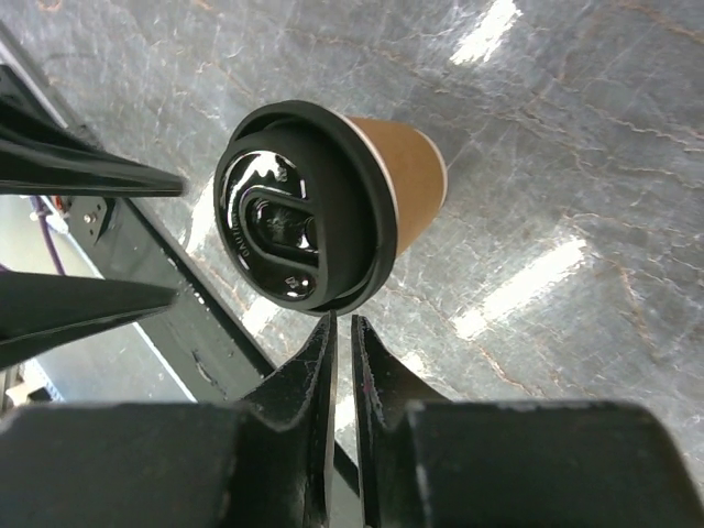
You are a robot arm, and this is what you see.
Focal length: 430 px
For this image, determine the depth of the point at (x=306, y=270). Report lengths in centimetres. 16.4 centimetres
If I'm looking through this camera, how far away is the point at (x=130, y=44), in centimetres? 33.3 centimetres
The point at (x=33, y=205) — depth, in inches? 20.1 inches
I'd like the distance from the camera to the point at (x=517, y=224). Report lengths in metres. 0.222 metres
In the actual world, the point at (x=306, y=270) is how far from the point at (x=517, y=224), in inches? 4.7 inches
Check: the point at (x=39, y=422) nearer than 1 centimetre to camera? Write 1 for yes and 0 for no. 0
